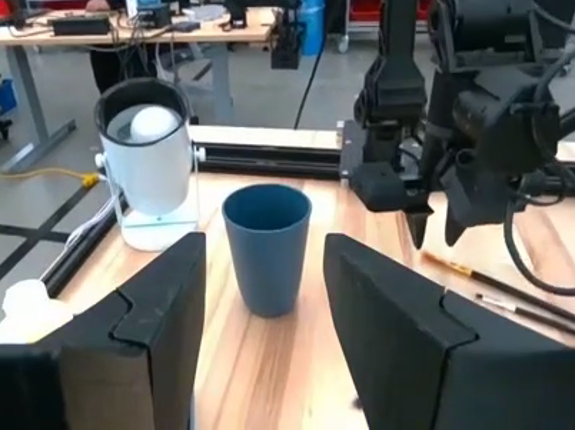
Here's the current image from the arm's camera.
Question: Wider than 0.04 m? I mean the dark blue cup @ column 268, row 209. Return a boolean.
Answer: true

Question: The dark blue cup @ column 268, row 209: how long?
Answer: roughly 0.134 m

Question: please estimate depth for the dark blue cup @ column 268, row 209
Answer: roughly 0.481 m

